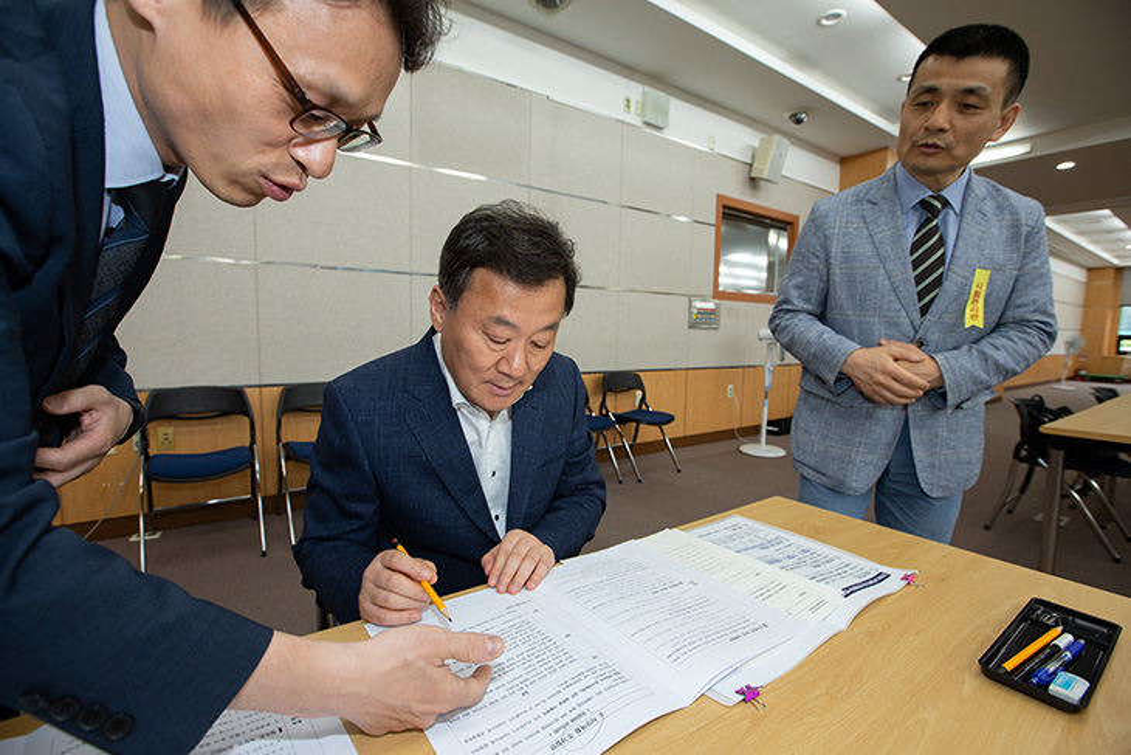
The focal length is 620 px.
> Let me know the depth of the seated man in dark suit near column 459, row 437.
~100.7 cm
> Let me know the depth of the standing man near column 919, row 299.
~116.9 cm
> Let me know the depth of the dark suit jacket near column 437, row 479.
~100.4 cm
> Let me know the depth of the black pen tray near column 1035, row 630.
~73.3 cm
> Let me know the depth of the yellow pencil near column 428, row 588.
~75.9 cm
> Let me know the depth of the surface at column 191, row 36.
~51.7 cm
